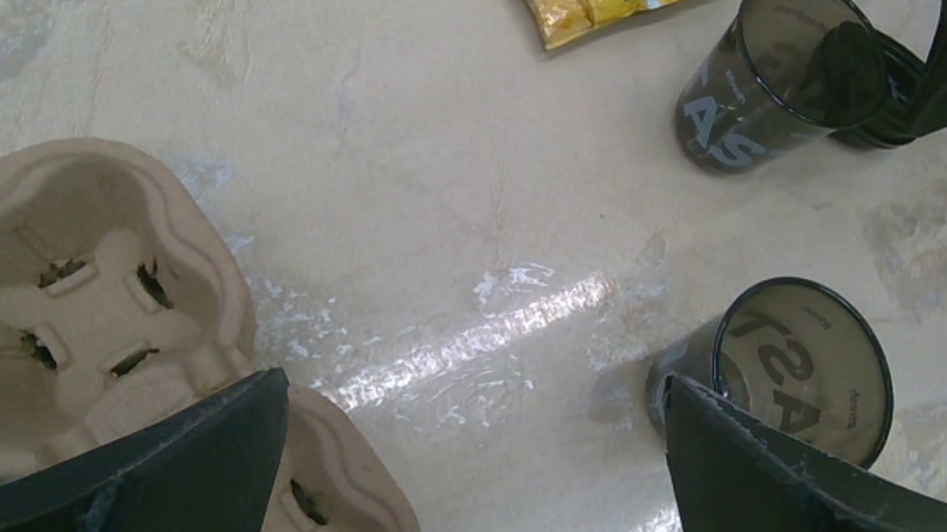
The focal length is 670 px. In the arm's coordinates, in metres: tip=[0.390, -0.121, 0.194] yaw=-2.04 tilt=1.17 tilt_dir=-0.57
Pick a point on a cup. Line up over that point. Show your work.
Cup: pixel (794, 73)
Going straight down, the gripper lands at: (397, 446)
Offset right in the image ≈ 0.217 m
Offset up in the image ≈ 0.215 m
Image right, in the arm's axes = (cos(yaw), sin(yaw)) = (cos(-2.04), sin(-2.04)) = (-0.452, -0.892)
Image up, in the arm's axes = (-sin(yaw), cos(yaw)) = (0.892, -0.452)
Move = offset right × image right + offset up × image up = 0.217 × (-0.452, -0.892) + 0.215 × (0.892, -0.452) = (0.094, -0.291) m
Goal = tip + move = (0.390, -0.121) + (0.094, -0.291) = (0.484, -0.412) m
Length of the move = √(0.094² + (-0.291)²) = 0.306 m
Lined up before moving (within 0.02 m)? 0.306 ≥ 0.02, so no
